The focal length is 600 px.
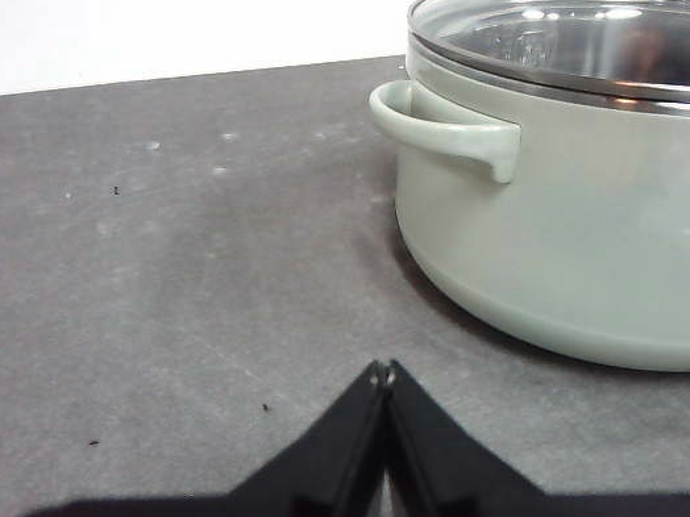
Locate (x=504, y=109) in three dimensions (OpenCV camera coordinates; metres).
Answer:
(0.062, -0.058, 0.229)

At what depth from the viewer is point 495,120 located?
9.17 inches

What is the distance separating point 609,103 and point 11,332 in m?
0.309

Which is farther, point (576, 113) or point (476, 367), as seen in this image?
point (476, 367)

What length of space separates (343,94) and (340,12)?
0.490 feet

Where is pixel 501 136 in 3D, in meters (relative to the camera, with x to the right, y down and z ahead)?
(0.060, -0.047, 0.228)

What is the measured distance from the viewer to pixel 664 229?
8.61 inches

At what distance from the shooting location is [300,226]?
409 millimetres

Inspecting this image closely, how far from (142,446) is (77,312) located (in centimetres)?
11.2

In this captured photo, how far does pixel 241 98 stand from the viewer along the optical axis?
63.6 cm

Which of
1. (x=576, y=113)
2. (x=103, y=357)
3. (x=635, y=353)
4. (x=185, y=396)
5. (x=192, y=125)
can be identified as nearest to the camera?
(x=576, y=113)

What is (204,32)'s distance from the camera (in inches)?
27.34

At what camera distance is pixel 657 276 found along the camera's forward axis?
0.752 feet

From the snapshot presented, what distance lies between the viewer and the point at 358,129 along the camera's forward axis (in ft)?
1.809

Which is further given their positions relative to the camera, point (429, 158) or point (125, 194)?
point (125, 194)

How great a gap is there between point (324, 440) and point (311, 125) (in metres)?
0.494

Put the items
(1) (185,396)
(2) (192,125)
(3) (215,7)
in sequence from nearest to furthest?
(1) (185,396)
(2) (192,125)
(3) (215,7)

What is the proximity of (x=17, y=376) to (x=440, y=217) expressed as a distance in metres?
0.217

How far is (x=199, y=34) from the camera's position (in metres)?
0.695

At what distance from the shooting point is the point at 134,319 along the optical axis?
333 millimetres

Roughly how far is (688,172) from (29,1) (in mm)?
657

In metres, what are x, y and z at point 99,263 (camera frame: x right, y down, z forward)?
(-0.151, 0.003, 0.381)

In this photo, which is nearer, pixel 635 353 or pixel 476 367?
pixel 635 353
